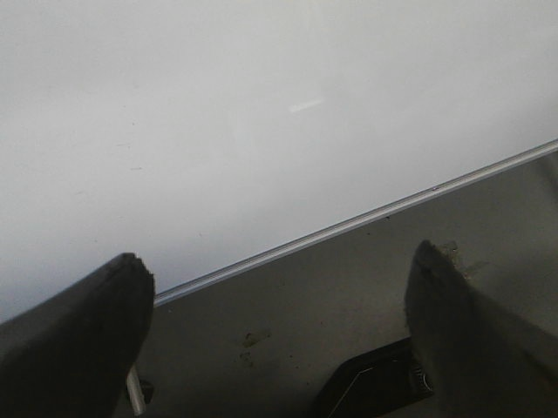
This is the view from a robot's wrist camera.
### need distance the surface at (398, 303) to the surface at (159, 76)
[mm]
969 mm

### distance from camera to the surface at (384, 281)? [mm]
1113 mm

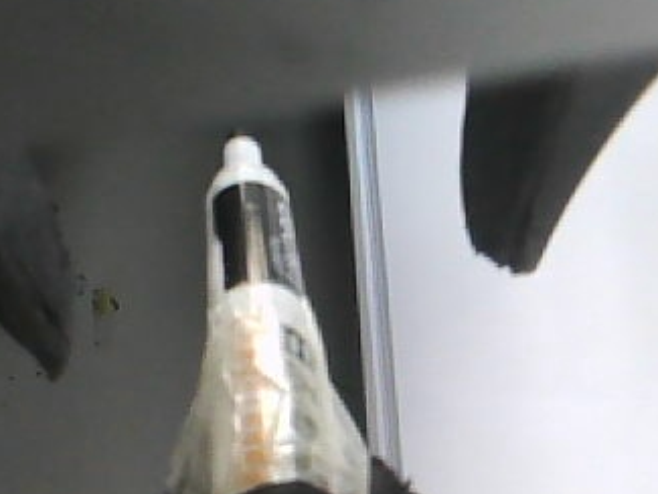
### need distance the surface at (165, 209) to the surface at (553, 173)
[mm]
1046 mm

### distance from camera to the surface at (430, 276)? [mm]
449 mm

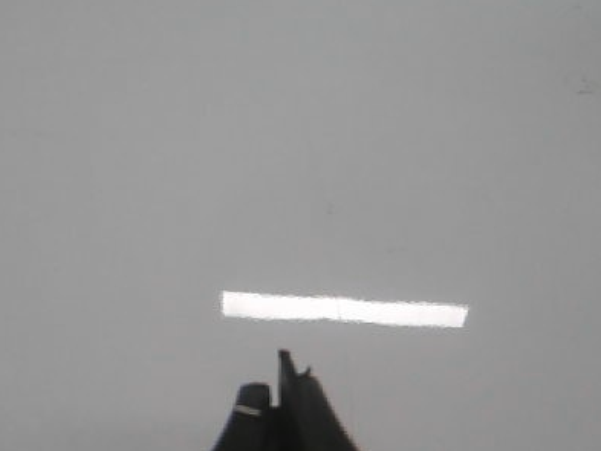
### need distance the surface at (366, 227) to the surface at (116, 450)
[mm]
162 mm

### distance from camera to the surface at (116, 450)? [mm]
357 mm

